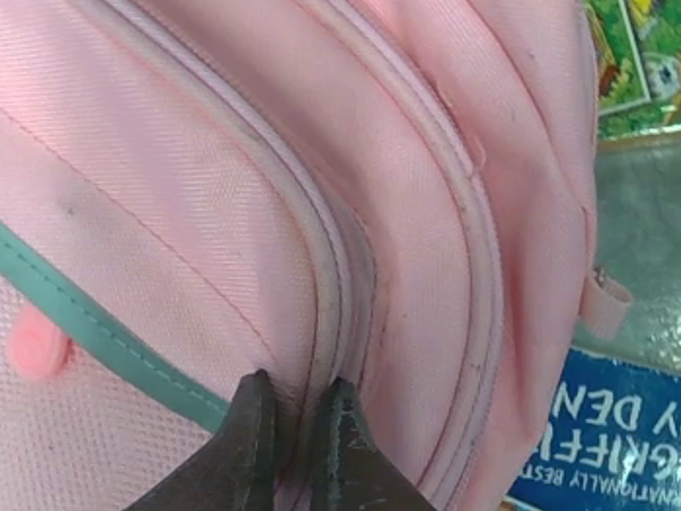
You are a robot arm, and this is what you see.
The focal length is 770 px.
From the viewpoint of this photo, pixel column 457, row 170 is 0.166 m away.
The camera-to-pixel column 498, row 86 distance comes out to 0.174 m.
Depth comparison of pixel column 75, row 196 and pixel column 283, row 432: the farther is pixel column 75, row 196.
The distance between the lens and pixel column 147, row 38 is 0.159 m.
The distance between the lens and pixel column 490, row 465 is 0.178 m.
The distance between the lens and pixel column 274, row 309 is 0.152 m.
